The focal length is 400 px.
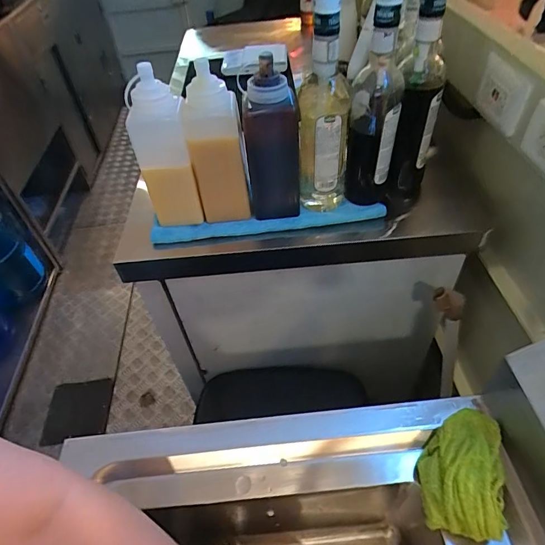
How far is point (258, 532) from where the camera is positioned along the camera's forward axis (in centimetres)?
52.1

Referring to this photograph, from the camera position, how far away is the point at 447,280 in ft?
2.29

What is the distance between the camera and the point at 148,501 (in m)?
0.40

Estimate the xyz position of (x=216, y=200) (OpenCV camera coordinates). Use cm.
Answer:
(-9.9, -12.8, 70.7)

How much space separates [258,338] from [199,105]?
468 mm

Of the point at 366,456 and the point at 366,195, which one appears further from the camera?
the point at 366,195

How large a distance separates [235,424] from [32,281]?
1420 millimetres

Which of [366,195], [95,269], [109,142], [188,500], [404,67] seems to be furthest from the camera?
[109,142]

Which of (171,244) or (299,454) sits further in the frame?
(171,244)

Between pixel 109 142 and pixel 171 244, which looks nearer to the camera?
pixel 171 244

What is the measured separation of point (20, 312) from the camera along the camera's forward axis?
152.8 cm

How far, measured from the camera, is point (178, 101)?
572 millimetres

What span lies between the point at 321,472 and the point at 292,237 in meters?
0.36

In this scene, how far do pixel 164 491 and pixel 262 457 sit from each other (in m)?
0.10

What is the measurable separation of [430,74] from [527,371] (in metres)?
0.43

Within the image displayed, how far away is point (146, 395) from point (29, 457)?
1.13 meters

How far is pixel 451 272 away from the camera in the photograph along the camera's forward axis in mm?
686

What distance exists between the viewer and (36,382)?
1401 millimetres

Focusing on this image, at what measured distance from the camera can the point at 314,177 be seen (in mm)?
620

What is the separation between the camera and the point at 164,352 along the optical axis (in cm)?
143.7

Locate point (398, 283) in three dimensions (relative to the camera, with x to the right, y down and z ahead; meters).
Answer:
(0.226, 0.021, 0.711)

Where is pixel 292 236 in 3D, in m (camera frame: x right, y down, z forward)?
(0.034, -0.060, 0.658)

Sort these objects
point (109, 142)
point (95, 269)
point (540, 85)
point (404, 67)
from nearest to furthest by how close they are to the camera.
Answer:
point (540, 85)
point (404, 67)
point (95, 269)
point (109, 142)
